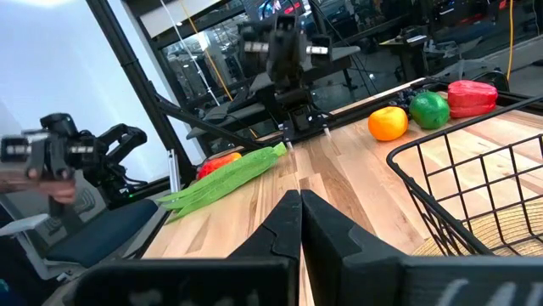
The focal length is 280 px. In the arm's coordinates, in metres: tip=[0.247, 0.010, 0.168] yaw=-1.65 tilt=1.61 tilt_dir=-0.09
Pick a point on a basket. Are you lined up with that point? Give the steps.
Basket: at (481, 212)
Going straight down, the gripper lands: below the picture
Error right in the picture ≈ 0.173 m
Error up in the picture ≈ 0.179 m
Picture right, in the arm's axes = (cos(yaw), sin(yaw)) = (cos(-1.65), sin(-1.65)) = (-0.079, -0.997)
Picture up, in the arm's axes = (-sin(yaw), cos(yaw)) = (0.997, -0.079)
Move = error right · picture right + error up · picture up = 0.173 · (-0.079, -0.997) + 0.179 · (0.997, -0.079) = (0.165, -0.187) m
Goal = tip + move = (0.247, 0.010) + (0.165, -0.187) = (0.412, -0.177) m
Length of the move = √(0.165² + (-0.187)²) = 0.249 m
Lined up (within 0.02 m)? 0.249 ≥ 0.02, so no
